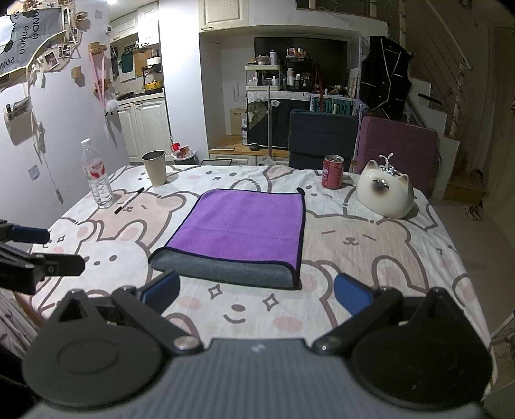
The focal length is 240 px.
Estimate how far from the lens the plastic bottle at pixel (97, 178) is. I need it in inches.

Somewhere near 23.0 inches.

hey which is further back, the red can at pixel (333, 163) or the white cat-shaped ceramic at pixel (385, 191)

The red can, I'd say.

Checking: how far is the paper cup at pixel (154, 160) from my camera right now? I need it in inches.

Somewhere near 26.9 inches.

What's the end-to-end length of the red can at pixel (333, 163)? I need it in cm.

Around 10.5 centimetres, longest side.

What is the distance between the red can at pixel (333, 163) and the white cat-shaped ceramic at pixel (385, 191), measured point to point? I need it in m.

I get 0.173 metres.

